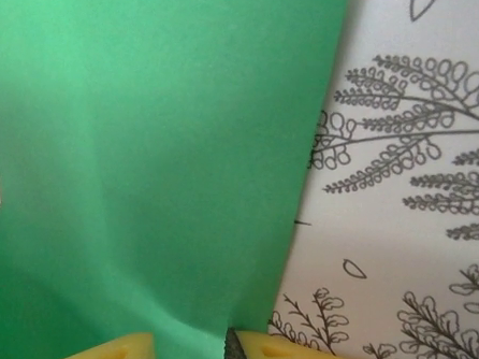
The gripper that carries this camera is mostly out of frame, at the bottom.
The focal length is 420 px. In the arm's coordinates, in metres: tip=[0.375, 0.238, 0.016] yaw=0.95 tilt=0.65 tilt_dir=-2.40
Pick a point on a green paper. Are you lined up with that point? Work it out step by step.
Green paper: at (159, 80)
Going straight down, the gripper lands at: (205, 340)
Error right in the picture ≈ -0.009 m
Error up in the picture ≈ 0.057 m
Picture right, in the arm's axes = (cos(yaw), sin(yaw)) = (cos(0.95), sin(0.95)) = (0.582, 0.813)
Picture up, in the arm's axes = (-sin(yaw), cos(yaw)) = (-0.813, 0.582)
Move = error right × picture right + error up × picture up = -0.009 × (0.582, 0.813) + 0.057 × (-0.813, 0.582) = (-0.052, 0.026) m
Target = tip + move = (0.375, 0.238) + (-0.052, 0.026) = (0.323, 0.264) m
Distance to move = √((-0.052)² + 0.026²) = 0.058 m
Lined up (within 0.02 m)? 0.058 ≥ 0.02, so no
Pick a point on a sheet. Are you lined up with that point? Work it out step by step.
Sheet: at (409, 257)
Going straight down, the gripper lands at: (205, 340)
Error right in the picture ≈ 0.038 m
Error up in the picture ≈ 0.031 m
Picture right, in the arm's axes = (cos(yaw), sin(yaw)) = (cos(0.95), sin(0.95)) = (0.582, 0.813)
Picture up, in the arm's axes = (-sin(yaw), cos(yaw)) = (-0.813, 0.582)
Move = error right × picture right + error up × picture up = 0.038 × (0.582, 0.813) + 0.031 × (-0.813, 0.582) = (-0.003, 0.049) m
Target = tip + move = (0.375, 0.238) + (-0.003, 0.049) = (0.372, 0.287) m
Distance to move = √((-0.003)² + 0.049²) = 0.049 m
Lined up (within 0.02 m)? 0.049 ≥ 0.02, so no
